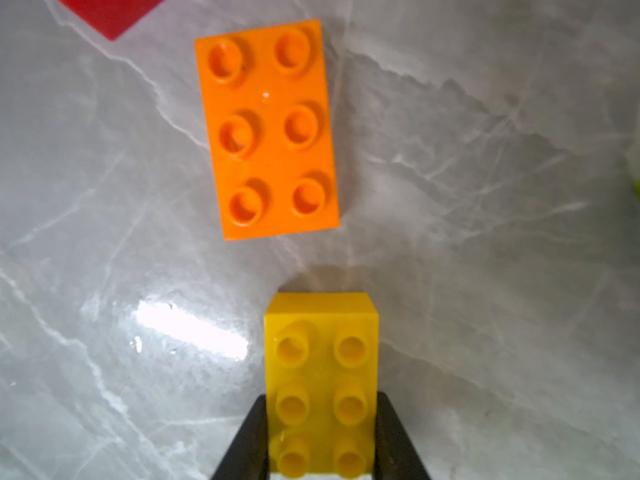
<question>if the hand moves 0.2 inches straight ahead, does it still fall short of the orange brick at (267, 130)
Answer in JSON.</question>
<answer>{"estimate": true}</answer>
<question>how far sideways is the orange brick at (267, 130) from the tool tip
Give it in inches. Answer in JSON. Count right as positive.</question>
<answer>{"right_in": -0.5}</answer>
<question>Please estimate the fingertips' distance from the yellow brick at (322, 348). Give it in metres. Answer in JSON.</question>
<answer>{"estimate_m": 0.030}</answer>
